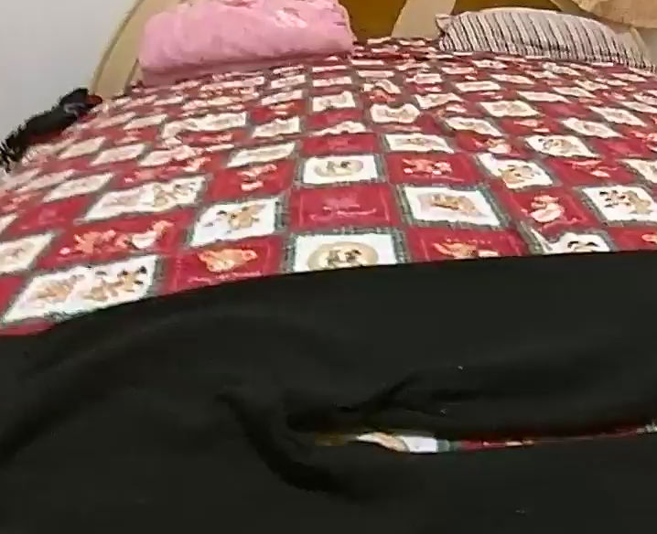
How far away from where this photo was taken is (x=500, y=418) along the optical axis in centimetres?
24.1

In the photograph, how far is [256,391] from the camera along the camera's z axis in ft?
0.85

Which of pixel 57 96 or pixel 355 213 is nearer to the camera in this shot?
pixel 355 213

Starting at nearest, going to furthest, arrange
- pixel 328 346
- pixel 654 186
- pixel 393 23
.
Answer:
pixel 328 346
pixel 654 186
pixel 393 23

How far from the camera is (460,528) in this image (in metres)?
0.20

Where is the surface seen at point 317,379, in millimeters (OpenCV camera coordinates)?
(-5, 55, 269)

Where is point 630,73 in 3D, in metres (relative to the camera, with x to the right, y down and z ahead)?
(0.706, -0.492, 1.135)

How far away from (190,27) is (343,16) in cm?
42.5

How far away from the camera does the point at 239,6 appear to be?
1.56m

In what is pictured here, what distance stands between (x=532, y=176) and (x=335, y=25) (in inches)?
41.99

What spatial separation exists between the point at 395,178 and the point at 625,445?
39.7 cm

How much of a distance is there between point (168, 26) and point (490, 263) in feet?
5.41

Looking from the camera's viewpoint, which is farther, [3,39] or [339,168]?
[3,39]

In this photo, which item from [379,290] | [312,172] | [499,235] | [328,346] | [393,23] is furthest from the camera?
[393,23]

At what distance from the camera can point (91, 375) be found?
28.5 centimetres

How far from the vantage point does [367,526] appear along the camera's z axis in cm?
20.4

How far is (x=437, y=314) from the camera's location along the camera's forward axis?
31.5 cm

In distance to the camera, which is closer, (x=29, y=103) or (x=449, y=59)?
(x=449, y=59)

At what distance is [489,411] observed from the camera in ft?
0.81

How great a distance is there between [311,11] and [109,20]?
29.49 inches

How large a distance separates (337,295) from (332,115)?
22.57 inches

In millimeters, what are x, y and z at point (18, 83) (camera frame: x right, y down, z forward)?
(-1108, -751, 1803)

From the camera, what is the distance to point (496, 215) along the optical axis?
0.47 meters
